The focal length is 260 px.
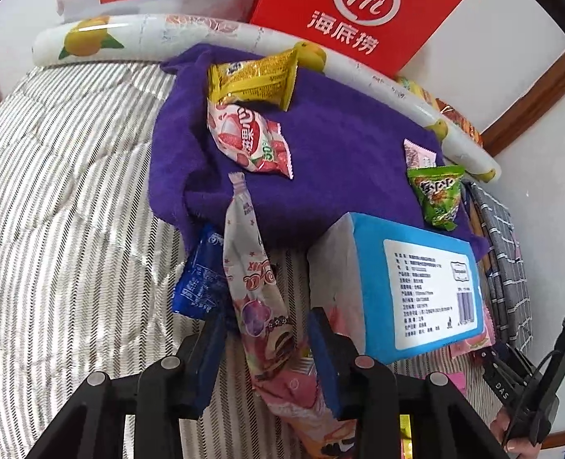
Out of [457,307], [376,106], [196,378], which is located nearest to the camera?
[196,378]

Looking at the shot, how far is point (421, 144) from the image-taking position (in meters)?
0.324

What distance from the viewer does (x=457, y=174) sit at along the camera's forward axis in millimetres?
238

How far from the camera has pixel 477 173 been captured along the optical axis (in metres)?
0.435

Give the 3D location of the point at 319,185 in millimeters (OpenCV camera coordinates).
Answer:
(32, -39, 219)

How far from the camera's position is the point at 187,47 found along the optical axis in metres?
0.204

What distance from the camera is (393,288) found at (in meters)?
0.128

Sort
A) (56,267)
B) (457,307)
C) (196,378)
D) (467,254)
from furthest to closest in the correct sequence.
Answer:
(467,254) → (457,307) → (56,267) → (196,378)

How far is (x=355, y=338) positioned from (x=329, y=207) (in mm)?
119

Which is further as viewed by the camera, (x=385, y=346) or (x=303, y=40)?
(x=303, y=40)

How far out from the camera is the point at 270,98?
0.214 meters

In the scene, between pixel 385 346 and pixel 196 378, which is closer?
pixel 196 378

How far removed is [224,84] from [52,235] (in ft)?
0.599

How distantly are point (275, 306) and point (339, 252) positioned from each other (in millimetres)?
50

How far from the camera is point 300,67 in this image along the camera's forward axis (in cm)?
24.8

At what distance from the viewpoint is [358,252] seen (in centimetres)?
13.0

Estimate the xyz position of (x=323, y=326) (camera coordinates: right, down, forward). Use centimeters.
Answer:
(1.7, 3.9, 9.9)

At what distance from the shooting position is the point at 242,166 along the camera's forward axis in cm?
17.9

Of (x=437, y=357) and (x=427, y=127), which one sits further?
(x=427, y=127)

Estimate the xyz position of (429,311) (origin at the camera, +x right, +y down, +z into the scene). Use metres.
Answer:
(0.092, 0.048, 0.133)

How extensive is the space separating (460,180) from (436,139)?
0.119 m

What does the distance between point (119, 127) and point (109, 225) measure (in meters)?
0.094

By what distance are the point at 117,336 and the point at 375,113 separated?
1.177 ft
